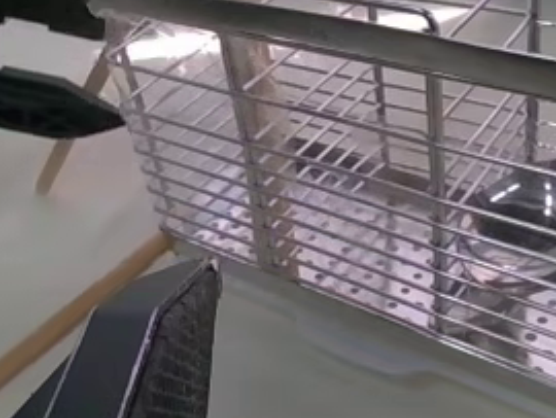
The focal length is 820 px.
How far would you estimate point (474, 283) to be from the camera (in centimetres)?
26.3

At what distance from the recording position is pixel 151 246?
383mm

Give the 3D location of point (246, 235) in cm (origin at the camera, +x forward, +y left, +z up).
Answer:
(34.9, 1.4, -1.2)

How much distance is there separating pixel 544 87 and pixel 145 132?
0.611 feet

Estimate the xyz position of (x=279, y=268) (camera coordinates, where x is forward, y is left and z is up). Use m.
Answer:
(0.334, -0.001, -0.025)

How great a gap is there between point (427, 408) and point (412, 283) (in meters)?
0.046

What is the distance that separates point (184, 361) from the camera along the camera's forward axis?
0.081m

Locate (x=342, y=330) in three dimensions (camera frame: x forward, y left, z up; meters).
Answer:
(0.322, -0.026, -0.049)

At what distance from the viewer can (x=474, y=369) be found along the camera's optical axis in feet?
0.970

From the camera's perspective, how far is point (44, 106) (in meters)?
0.348

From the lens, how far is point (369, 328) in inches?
12.58

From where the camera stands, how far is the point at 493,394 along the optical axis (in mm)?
288

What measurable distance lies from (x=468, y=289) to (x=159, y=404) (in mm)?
235

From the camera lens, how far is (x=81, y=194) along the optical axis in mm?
429

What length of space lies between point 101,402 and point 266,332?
0.864ft

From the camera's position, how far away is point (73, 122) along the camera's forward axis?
13.93 inches
